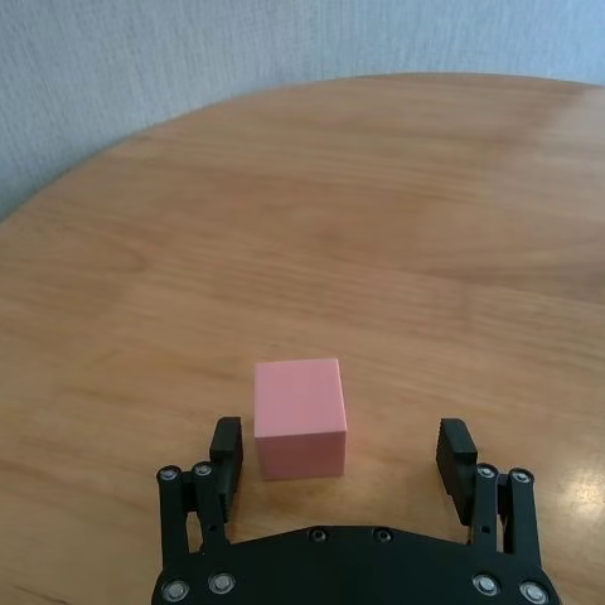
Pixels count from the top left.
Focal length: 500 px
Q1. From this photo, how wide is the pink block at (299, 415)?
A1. Probably around 2.9 cm.

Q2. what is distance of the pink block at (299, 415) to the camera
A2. The pink block at (299, 415) sits about 16.1 cm away.

